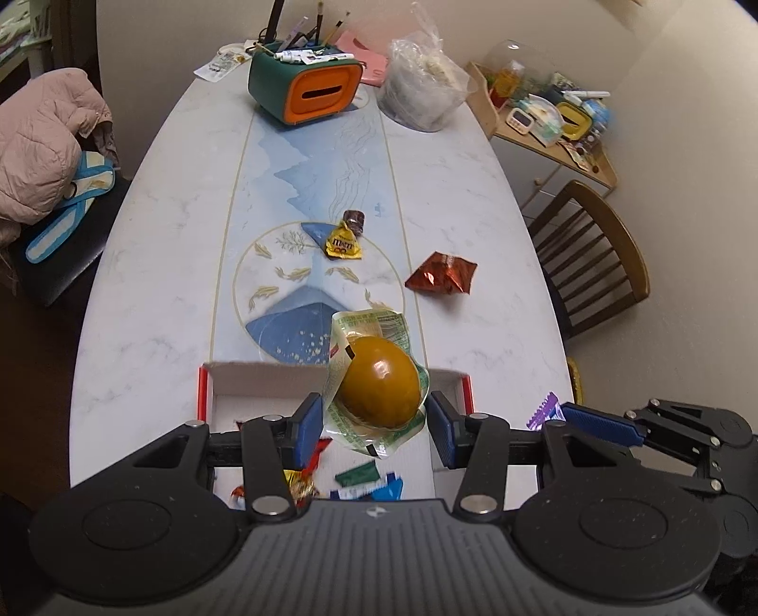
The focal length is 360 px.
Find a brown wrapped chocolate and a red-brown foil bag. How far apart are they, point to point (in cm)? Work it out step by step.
Brown wrapped chocolate: pixel (356, 218), depth ≈ 54.3 cm
Red-brown foil bag: pixel (442, 275), depth ≈ 51.1 cm
Offset in the image plane ≈ 15.9 cm
Depth offset = 54.3 − 51.1 = 3.2 cm
Total distance = √(offset in the image plane² + depth offset²) = √(15.9² + 3.2²) = 16.2 cm
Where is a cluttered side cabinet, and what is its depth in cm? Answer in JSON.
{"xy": [549, 119], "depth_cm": 87.9}
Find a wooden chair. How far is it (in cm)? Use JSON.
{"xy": [591, 256], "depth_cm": 104.0}
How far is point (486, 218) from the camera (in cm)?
69.3
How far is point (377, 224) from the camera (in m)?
0.586
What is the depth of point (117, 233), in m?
0.422
